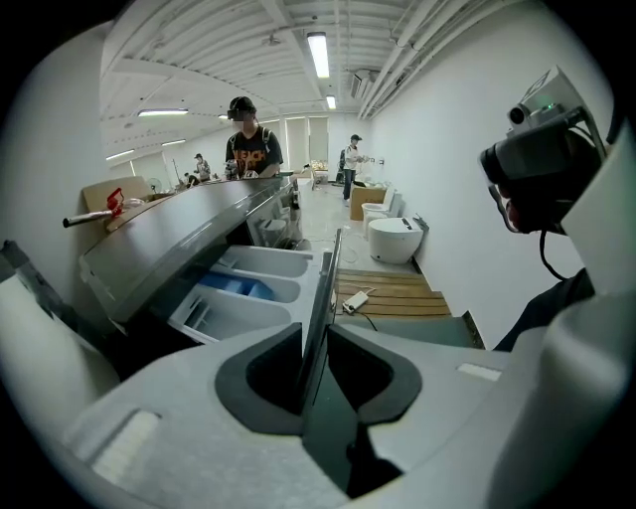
[request] Which sits closer to the camera, the spot at pixel (433, 285) or the spot at pixel (180, 253), in this frame?
[reply] the spot at pixel (180, 253)
[request] Is the spot at pixel (380, 184) or the spot at pixel (437, 200) the nearer one?
[reply] the spot at pixel (437, 200)
[request] How much distance separates the camera from the spot at pixel (238, 194)?
[reply] approximately 0.36 metres
[request] Pick the nearer of the spot at pixel (425, 272) and the spot at pixel (243, 153).
[reply] the spot at pixel (243, 153)
[request] I need the actual distance from the spot at pixel (433, 285) to the spot at pixel (425, 272), not the on-screen one.
[reply] approximately 0.21 metres
[request] How far would I have to move to get from the spot at pixel (180, 253) to the spot at pixel (437, 200) in a straight line?
[reply] approximately 2.04 metres
